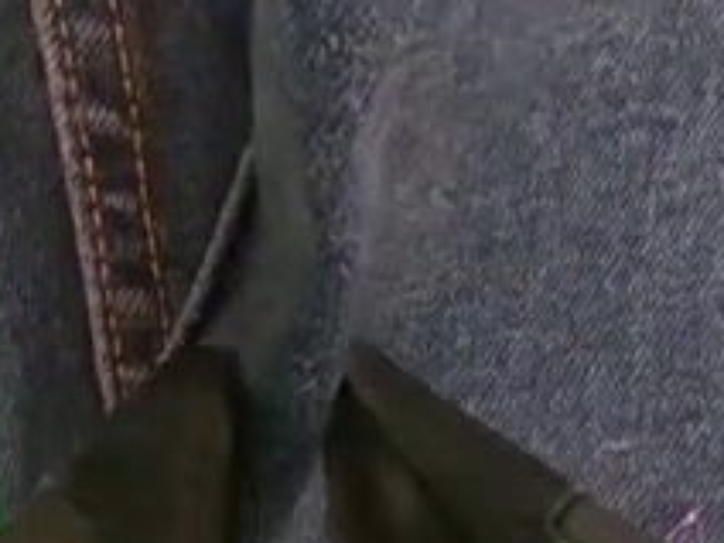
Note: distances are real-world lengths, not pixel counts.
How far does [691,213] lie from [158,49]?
0.223 ft

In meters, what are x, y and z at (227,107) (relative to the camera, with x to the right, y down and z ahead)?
(-0.014, -0.017, 0.113)

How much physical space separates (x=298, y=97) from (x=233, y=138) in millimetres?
20

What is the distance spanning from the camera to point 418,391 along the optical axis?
9.5 cm

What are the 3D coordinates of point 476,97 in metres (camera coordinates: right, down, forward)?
(0.012, -0.020, 0.129)

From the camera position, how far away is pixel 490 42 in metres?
0.13

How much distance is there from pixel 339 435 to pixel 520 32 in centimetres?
5.7

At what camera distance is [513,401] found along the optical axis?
137 millimetres

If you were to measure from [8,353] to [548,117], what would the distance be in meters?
0.07

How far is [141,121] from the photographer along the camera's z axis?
116 millimetres

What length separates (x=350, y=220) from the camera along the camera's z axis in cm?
9.8

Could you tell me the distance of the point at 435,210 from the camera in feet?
0.42

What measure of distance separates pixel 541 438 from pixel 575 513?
0.214ft

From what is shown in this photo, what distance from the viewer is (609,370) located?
142 mm

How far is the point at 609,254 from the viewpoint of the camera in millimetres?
139

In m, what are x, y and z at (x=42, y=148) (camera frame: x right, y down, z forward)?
(-0.035, -0.013, 0.117)

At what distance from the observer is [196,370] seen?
0.313 feet

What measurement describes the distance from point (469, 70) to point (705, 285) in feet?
0.14
